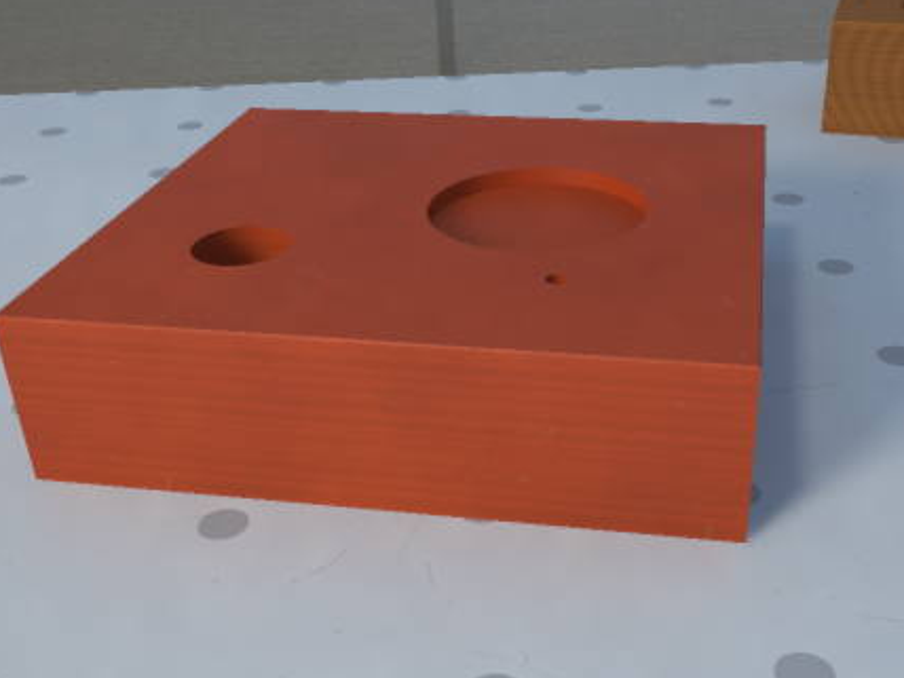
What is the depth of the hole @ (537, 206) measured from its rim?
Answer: Roughly 0.5 centimetres.
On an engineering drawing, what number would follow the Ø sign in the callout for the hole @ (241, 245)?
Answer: Roughly 2.3 centimetres.
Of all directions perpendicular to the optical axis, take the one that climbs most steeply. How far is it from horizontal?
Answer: Roughly 62°.
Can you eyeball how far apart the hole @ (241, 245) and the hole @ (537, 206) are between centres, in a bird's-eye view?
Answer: Roughly 7.2 centimetres.
